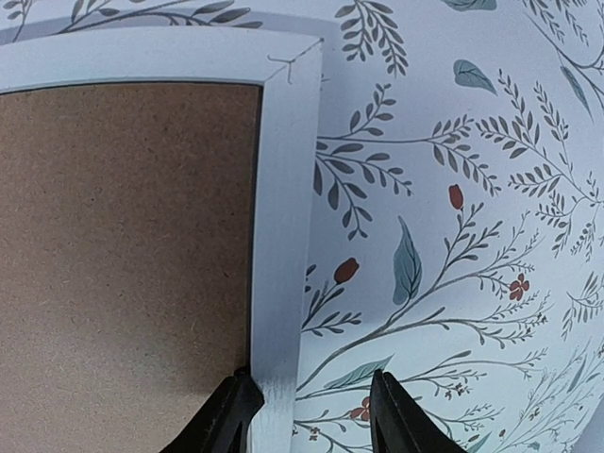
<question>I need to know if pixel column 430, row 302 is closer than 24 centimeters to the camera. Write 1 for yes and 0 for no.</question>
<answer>1</answer>
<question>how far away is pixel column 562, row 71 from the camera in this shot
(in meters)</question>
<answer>Approximately 0.114 meters.</answer>
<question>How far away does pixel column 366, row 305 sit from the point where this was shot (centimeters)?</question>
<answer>It's about 11.3 centimeters away.</answer>
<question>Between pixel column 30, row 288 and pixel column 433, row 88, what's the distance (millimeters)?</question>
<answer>Estimated: 155 millimeters.</answer>
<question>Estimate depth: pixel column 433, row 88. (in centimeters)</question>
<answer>It's about 10.2 centimeters away.</answer>
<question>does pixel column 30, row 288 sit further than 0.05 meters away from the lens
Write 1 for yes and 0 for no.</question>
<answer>1</answer>
